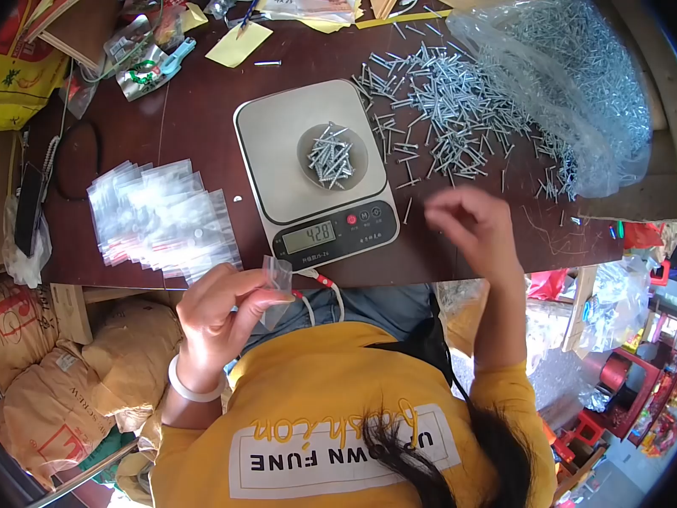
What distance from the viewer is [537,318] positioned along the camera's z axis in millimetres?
910

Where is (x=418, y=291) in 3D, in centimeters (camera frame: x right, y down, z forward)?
(12.3, 5.8, 38.6)

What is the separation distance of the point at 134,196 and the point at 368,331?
0.367 meters

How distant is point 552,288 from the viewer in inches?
27.87

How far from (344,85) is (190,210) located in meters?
0.233

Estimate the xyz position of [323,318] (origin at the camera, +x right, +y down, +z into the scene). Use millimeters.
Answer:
(-20, 87, 347)

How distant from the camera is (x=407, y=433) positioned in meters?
0.190

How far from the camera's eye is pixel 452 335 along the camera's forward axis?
0.607 m

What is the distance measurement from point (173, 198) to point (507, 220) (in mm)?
374

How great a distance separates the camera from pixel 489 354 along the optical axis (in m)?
0.299

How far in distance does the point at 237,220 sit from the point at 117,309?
61.6cm

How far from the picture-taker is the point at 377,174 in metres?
0.272

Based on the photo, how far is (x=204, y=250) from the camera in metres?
0.287

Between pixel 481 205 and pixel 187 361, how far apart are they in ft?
1.043

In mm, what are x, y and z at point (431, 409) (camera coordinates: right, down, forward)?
(90, 147, 204)

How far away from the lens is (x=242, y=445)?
16.9 cm

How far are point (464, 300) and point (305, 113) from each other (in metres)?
0.635

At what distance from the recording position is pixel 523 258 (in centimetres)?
37.6
